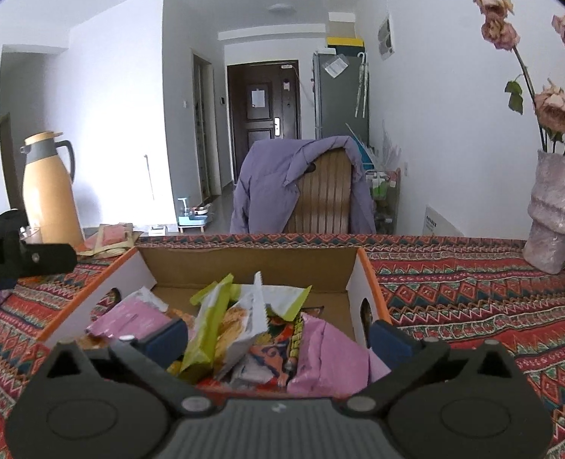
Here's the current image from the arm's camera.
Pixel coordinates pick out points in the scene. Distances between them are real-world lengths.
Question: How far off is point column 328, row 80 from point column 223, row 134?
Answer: Estimated: 2.18 m.

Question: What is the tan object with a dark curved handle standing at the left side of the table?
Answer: It is a jug that resembles a thermal carafe.

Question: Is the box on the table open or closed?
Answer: The box on the table is open at the top.

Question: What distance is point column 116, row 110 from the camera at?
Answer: The depth is 2.37 m.

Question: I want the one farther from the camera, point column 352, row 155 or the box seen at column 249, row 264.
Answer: point column 352, row 155

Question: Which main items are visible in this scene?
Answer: The scene shows a box of colorful packages, a patterned tablecloth, a jug, a chair with a garment draped over it, a vase with flowers, a dark door, and black gripper parts.

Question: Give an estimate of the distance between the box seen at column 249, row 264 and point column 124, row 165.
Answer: My estimate is 2.82 m.

